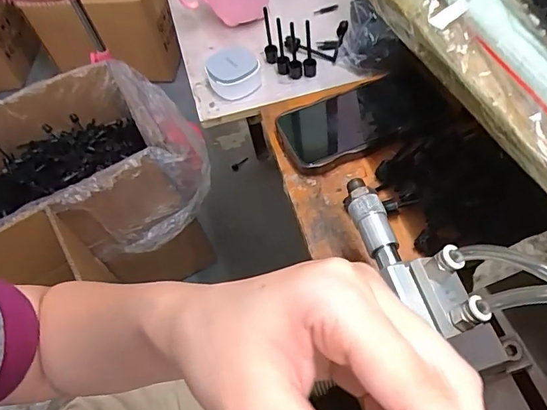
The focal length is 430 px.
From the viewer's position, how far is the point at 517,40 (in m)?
0.249

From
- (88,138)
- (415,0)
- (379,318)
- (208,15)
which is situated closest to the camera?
(379,318)

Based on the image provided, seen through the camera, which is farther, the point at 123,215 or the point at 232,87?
the point at 123,215

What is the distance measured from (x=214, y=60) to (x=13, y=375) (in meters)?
0.358

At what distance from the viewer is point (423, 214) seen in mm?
364

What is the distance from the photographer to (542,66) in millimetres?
233

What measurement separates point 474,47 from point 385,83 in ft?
1.042

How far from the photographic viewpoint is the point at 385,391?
113mm

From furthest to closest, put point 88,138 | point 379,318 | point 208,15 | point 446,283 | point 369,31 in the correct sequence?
point 88,138, point 208,15, point 369,31, point 446,283, point 379,318

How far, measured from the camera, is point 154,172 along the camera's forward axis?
33.71 inches

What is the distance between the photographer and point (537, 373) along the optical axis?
0.791ft

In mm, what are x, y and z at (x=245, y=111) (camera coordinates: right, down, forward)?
(-28, -100, 479)

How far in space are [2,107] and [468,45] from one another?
3.261 feet

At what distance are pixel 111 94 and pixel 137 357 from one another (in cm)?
94.3

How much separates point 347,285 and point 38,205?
786 mm

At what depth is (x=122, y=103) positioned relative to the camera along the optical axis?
1058 millimetres

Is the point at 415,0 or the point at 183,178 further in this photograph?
the point at 183,178

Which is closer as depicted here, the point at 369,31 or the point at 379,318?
the point at 379,318

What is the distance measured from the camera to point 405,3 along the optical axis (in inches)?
12.02

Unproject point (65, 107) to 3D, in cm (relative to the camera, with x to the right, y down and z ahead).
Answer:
(-46.5, -21.7, 103.5)

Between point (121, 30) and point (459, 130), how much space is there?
135.1 centimetres

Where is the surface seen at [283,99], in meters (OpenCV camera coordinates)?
(0.012, -0.113, 0.477)

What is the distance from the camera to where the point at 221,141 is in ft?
4.760
